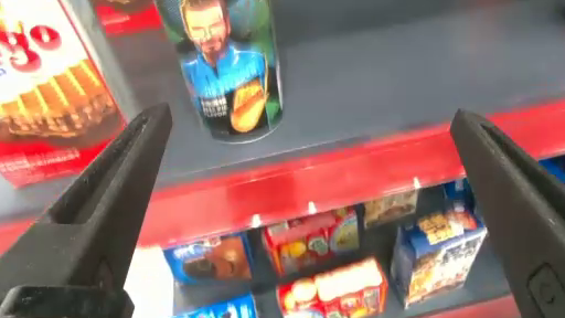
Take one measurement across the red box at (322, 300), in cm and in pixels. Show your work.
Physical size ≈ 14.1 cm
Endpoints: (282, 313), (386, 282)
Size in pixels = √((386 - 282)² + (313 - 282)²) = 109 px
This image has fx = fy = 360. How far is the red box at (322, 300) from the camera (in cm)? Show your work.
Distance from the camera = focal length · physical size / size in pixels = 360 · 14.1 / 109 = 46.6 cm
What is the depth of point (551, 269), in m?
0.078
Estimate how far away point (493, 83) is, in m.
0.270
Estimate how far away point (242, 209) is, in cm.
23.8
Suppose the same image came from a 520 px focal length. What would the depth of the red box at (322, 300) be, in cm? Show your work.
Distance from the camera = focal length · physical size / size in pixels = 520 · 14.1 / 109 = 67.3 cm
